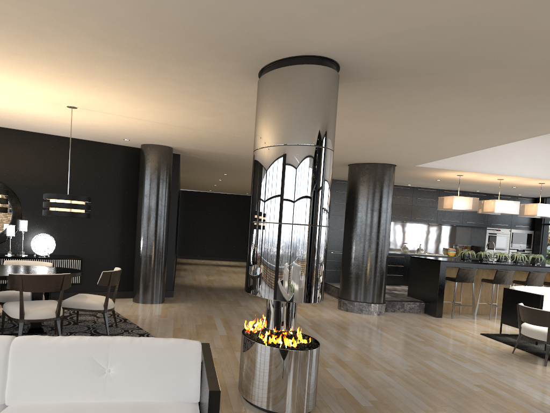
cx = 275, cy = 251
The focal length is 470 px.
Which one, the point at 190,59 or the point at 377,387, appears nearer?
the point at 190,59

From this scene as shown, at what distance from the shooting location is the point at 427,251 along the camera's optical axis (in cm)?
1282

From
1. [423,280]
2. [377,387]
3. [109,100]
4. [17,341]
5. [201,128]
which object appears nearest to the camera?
[17,341]

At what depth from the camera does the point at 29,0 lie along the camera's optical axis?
2907 mm

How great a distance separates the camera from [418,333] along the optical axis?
725 centimetres

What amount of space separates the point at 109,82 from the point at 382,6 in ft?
9.50

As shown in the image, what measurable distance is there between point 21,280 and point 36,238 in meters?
2.71

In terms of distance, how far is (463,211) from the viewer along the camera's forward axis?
9.63 meters

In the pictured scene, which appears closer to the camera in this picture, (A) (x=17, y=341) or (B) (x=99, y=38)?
(A) (x=17, y=341)

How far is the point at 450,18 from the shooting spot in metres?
2.77

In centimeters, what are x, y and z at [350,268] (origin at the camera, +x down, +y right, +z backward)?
(31, 140, -877)

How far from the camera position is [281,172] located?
11.8ft

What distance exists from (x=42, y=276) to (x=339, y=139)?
412 centimetres

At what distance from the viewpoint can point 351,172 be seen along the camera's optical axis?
8.83 metres

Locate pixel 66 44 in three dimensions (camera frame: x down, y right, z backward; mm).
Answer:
(-1582, -1587, -3616)

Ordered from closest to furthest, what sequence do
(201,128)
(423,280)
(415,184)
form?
(201,128) < (423,280) < (415,184)

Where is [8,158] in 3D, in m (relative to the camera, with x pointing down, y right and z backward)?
(-1.46, -4.18, -7.45)

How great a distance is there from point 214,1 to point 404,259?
1001 centimetres

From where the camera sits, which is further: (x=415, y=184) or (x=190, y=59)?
(x=415, y=184)

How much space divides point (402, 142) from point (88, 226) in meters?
5.36

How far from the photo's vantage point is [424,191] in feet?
39.2

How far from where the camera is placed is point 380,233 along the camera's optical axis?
28.0 ft

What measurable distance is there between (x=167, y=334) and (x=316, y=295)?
3043mm
